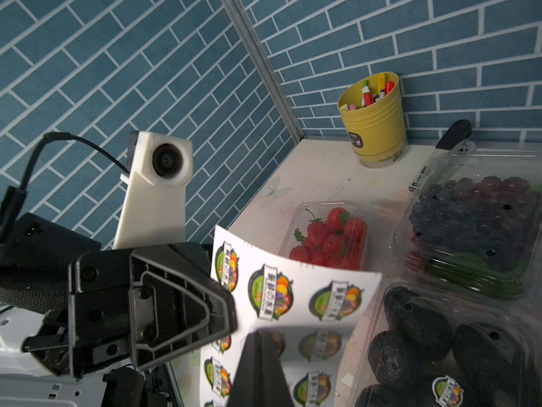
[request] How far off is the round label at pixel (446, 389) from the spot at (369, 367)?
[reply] Roughly 7.6 cm
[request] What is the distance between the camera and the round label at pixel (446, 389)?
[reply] Roughly 22.3 cm
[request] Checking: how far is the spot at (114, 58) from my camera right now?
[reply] Roughly 50.5 cm
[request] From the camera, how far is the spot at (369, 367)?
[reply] Roughly 27.9 cm
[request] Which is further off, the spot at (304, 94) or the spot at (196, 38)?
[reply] The spot at (304, 94)
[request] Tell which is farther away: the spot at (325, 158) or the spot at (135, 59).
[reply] The spot at (325, 158)
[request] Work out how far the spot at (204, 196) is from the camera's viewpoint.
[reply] Roughly 71.2 cm
